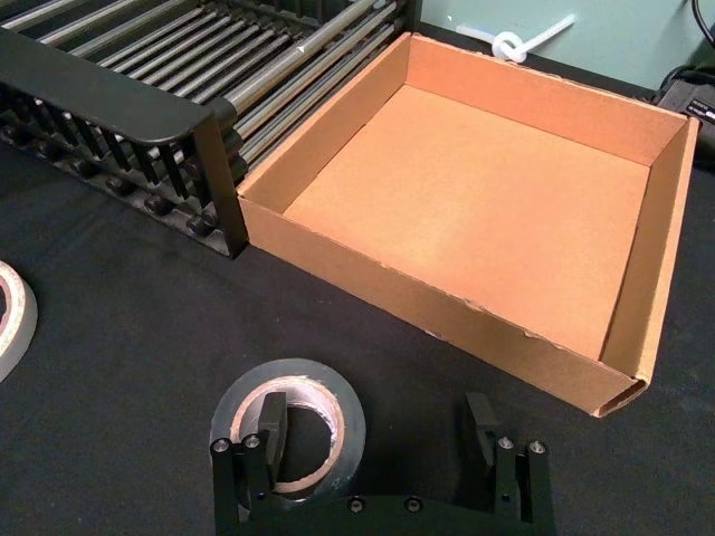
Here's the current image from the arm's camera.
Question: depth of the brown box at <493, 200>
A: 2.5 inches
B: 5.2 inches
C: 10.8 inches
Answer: C: 10.8 inches

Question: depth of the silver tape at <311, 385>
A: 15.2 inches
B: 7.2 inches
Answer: B: 7.2 inches

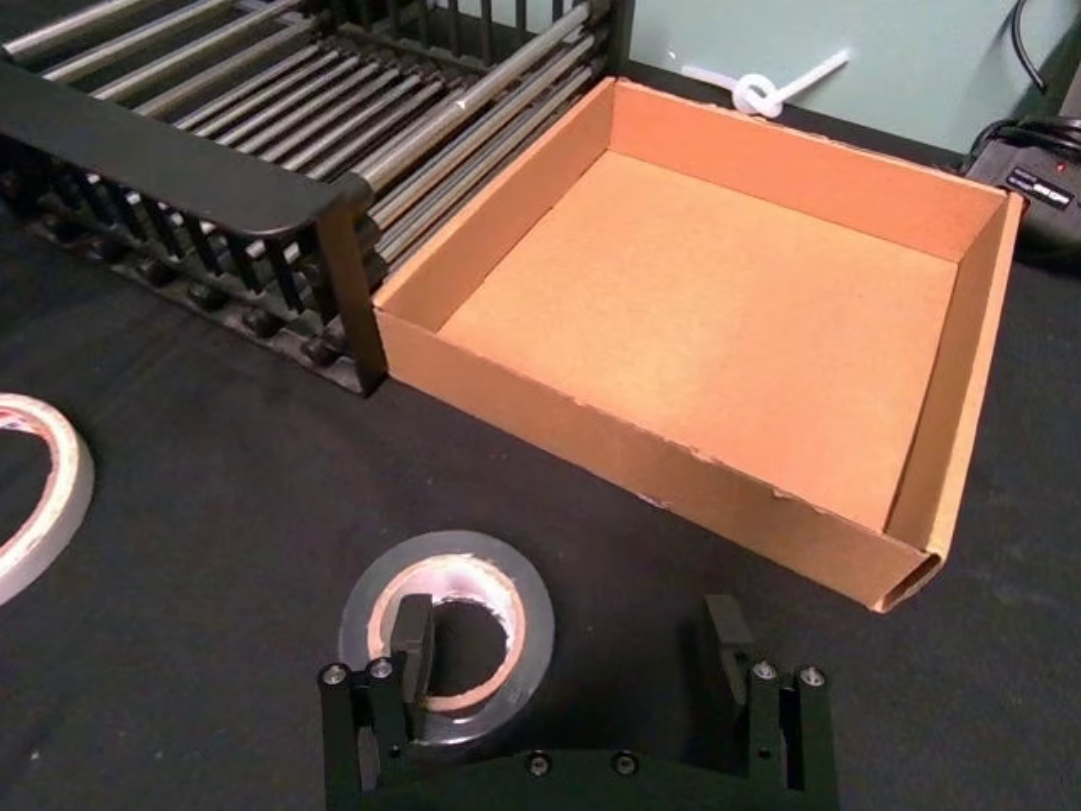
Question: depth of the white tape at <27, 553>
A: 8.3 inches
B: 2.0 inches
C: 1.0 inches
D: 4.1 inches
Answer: A: 8.3 inches

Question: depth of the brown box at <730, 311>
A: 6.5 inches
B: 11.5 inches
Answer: B: 11.5 inches

